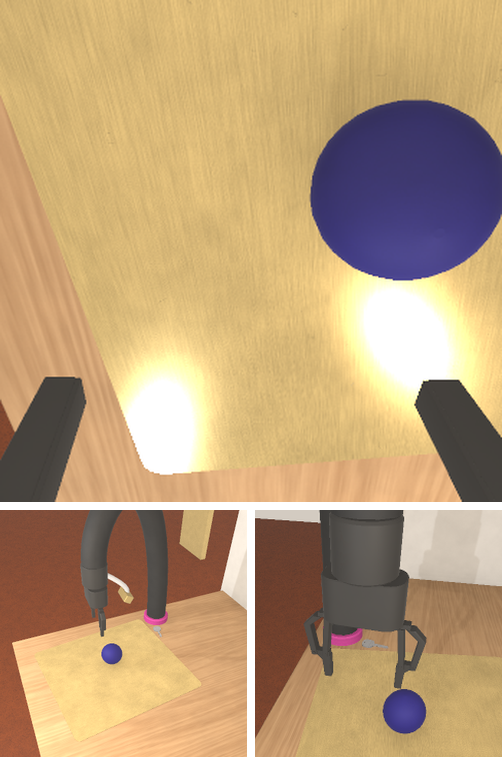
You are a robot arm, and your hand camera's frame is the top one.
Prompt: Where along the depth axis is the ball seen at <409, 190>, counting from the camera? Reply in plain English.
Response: Maybe 13.6 centimetres.

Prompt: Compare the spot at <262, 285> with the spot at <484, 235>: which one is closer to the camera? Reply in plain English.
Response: It's the spot at <484, 235>.

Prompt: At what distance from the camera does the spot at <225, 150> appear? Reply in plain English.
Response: 18.9 centimetres or so.

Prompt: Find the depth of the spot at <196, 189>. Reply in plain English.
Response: That's 19.7 centimetres.

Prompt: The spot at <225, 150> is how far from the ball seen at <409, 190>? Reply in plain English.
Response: ~8.4 centimetres

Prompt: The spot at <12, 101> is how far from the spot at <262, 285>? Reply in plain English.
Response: It's about 14.5 centimetres.

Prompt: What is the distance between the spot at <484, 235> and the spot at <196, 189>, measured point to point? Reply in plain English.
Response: Straight line: 11.5 centimetres.

